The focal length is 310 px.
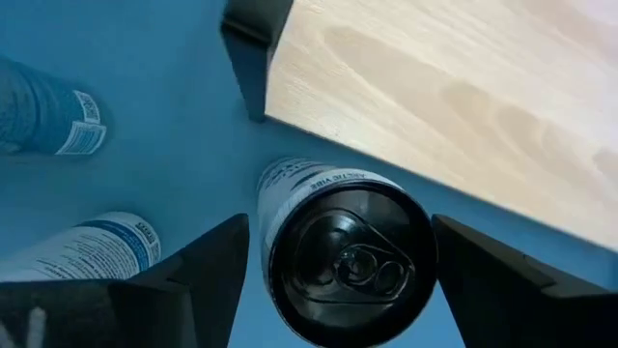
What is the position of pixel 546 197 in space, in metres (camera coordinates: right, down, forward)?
(0.177, 0.017, 0.234)

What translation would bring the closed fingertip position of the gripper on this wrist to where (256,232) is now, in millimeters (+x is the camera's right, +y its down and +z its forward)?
(-52, 24, 124)

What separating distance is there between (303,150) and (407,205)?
0.480 ft

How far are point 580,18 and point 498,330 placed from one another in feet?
0.86

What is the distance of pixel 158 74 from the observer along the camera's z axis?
8.35 inches

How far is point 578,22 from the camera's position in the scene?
225 mm

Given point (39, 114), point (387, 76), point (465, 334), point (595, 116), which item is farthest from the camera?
point (595, 116)

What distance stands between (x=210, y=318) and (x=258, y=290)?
168 millimetres

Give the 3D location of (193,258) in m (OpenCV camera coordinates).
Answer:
(-0.027, 0.019, 0.071)

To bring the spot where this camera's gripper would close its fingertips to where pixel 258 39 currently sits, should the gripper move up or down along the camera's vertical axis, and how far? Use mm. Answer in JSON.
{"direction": "up", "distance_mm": 47}

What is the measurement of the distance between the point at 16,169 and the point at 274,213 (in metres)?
0.21

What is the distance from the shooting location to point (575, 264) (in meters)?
0.28

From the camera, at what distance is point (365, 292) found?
0.09 m

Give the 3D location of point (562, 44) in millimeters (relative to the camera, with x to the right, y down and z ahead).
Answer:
(182, -95, 224)

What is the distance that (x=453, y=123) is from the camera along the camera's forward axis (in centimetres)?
21.3

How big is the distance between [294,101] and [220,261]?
13.2 cm

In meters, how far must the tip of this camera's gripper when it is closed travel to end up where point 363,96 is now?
0.12

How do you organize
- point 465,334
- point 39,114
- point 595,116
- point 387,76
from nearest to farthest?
point 465,334
point 39,114
point 387,76
point 595,116

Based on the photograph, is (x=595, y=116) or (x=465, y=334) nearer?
(x=465, y=334)

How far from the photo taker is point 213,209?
0.750 feet

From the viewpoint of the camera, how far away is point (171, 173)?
0.22 meters

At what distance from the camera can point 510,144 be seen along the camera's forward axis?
22.3cm

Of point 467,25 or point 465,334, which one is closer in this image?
point 465,334

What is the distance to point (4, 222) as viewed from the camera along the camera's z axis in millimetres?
206

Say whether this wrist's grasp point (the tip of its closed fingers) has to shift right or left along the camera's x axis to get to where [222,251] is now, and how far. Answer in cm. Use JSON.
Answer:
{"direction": "left", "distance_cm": 3.3}

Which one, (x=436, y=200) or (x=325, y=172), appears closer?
(x=325, y=172)
